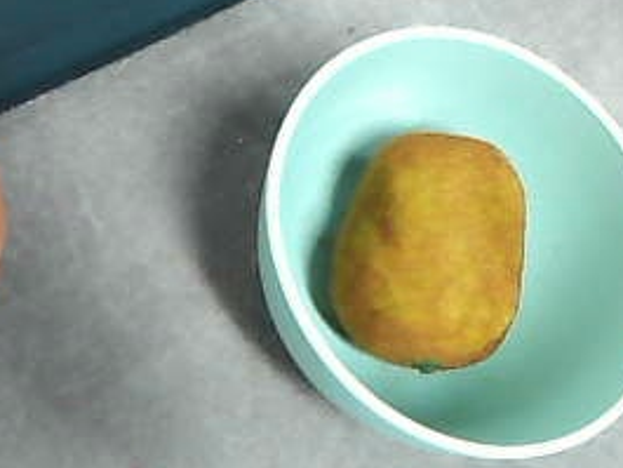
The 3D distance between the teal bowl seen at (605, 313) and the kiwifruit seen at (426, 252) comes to 6.2 cm.
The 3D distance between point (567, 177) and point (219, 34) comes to 11.7 cm.
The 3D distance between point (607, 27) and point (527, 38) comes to 3.7 cm.
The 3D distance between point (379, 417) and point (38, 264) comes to 10.3 cm.
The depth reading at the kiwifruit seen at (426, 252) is 28.5 cm.
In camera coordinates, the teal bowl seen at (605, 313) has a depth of 30.7 cm.
